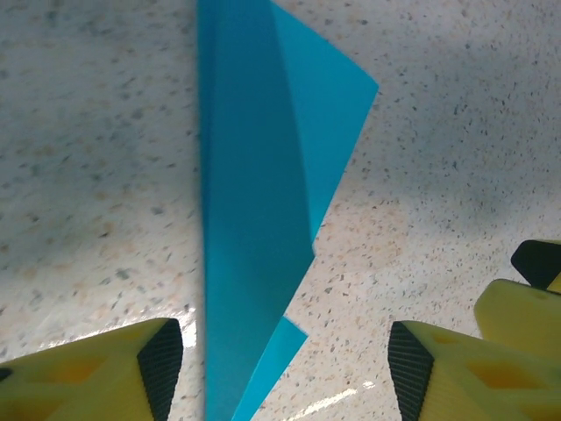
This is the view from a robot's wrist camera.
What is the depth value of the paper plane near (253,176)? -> Roughly 0.138 metres from the viewpoint.
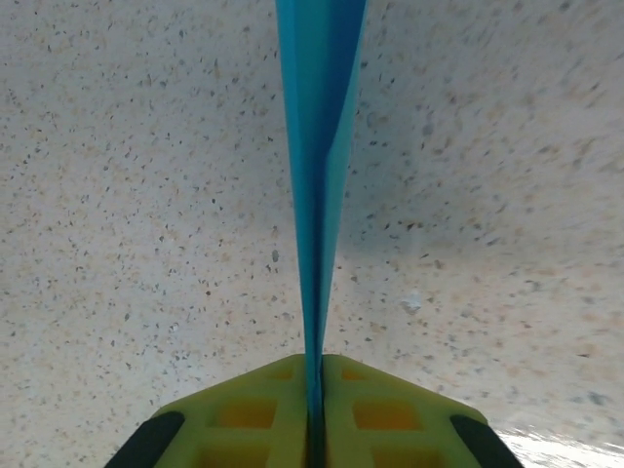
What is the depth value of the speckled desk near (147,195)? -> Roughly 0.198 metres from the viewpoint.
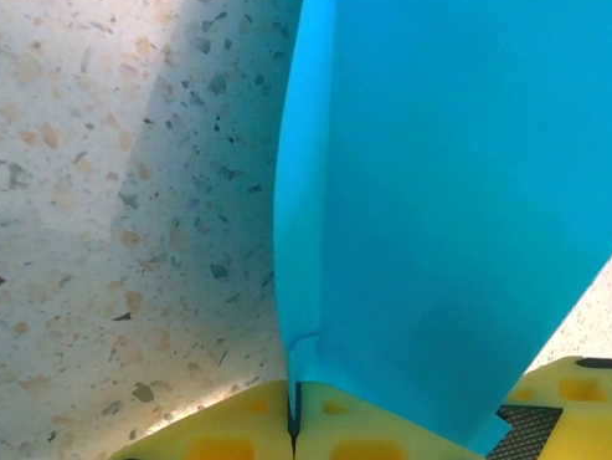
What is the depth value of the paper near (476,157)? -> Roughly 0.089 metres from the viewpoint.
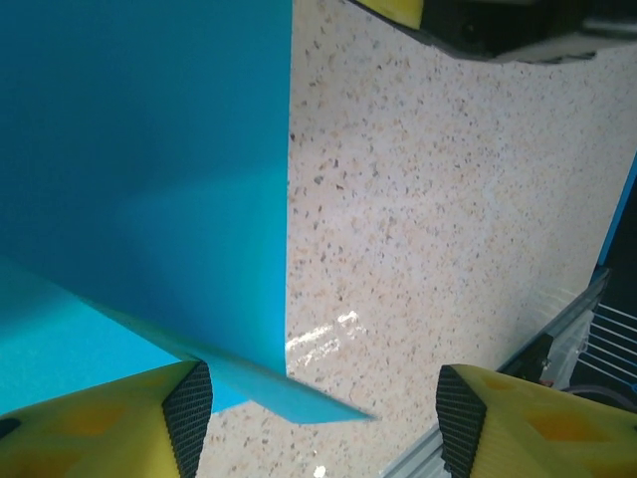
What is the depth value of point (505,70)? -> Roughly 0.207 metres from the viewpoint.
